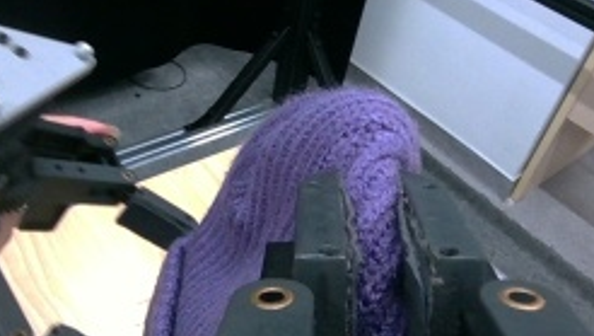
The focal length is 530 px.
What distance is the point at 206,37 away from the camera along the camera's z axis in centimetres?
183.8

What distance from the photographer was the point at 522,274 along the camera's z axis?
53.31 inches

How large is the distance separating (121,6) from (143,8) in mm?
69

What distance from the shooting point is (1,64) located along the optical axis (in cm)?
18.5

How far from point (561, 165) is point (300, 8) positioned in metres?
0.965

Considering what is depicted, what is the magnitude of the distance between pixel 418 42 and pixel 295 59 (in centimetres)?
38.7

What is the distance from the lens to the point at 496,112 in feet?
4.877

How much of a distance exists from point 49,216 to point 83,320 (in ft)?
0.862

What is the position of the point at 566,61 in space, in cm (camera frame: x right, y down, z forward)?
(67.0, -26.4, 127.5)

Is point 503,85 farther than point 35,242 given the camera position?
Yes

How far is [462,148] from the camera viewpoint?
1.617 meters

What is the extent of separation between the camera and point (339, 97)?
0.436ft

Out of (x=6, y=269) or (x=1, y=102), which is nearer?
(x=1, y=102)

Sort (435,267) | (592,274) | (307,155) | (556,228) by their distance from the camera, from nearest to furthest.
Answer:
1. (435,267)
2. (307,155)
3. (592,274)
4. (556,228)

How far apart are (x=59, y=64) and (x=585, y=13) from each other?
0.973 meters

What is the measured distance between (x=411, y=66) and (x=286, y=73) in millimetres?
404

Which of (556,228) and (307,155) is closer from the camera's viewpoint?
(307,155)

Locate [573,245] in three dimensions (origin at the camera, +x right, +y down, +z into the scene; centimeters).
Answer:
(78.3, 21.9, 143.8)

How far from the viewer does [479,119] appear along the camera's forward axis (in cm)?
154.0

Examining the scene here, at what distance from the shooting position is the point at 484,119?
1.530 m

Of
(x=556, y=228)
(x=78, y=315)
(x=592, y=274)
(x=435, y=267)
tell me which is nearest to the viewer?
(x=435, y=267)

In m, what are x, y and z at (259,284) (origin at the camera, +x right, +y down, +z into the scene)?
(-0.005, 0.016, 0.072)

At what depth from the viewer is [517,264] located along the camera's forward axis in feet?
4.543
